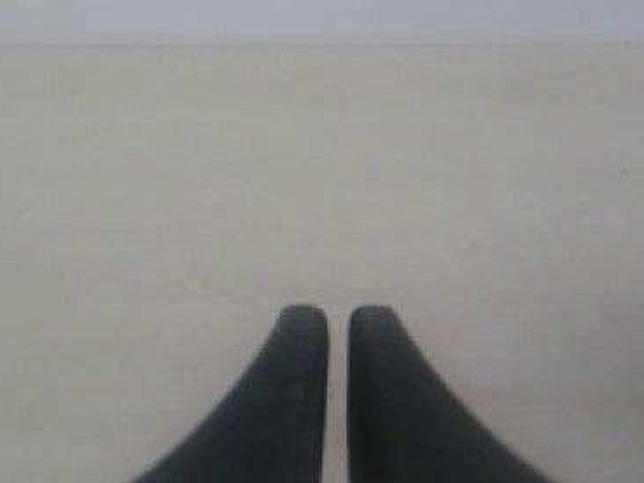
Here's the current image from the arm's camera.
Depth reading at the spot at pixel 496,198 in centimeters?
48.7
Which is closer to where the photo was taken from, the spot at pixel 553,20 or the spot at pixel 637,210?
spot at pixel 637,210
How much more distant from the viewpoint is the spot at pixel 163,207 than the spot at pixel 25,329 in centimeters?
8.0
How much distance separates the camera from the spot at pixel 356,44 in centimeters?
66.9
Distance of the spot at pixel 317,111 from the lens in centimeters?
58.2
